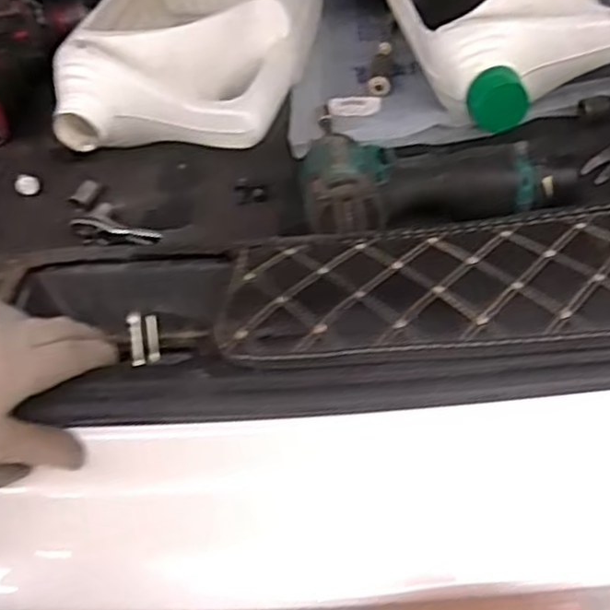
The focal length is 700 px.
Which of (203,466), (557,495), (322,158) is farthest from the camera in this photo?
(322,158)

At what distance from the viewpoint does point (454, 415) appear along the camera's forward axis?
1.401 ft

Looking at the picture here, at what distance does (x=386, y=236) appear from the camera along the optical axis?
0.495 m

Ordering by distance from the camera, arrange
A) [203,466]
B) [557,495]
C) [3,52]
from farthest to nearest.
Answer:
[3,52] > [203,466] > [557,495]

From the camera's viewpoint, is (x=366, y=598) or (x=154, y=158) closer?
(x=366, y=598)

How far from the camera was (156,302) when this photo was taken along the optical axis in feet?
1.705

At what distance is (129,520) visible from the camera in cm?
45.9

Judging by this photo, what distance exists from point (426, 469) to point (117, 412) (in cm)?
19.2

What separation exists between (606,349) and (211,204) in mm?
356

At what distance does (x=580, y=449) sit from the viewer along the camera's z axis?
413 millimetres

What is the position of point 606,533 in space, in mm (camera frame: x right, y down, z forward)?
(178, 135, 398)

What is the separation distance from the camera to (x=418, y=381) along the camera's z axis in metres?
0.417

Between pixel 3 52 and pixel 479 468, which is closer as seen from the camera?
pixel 479 468

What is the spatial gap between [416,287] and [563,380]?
10.7 cm

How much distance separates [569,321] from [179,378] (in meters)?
0.242

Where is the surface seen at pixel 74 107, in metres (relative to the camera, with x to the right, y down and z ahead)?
(-0.196, -0.169, 0.631)

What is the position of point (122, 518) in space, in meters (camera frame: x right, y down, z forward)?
(-0.116, 0.137, 0.460)

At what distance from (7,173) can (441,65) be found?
40.4 centimetres

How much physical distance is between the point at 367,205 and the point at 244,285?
0.386ft

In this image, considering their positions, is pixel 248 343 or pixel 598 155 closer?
pixel 248 343

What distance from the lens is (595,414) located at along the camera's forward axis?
41.6cm

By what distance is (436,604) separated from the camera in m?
0.406

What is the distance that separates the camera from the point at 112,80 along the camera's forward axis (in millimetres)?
622
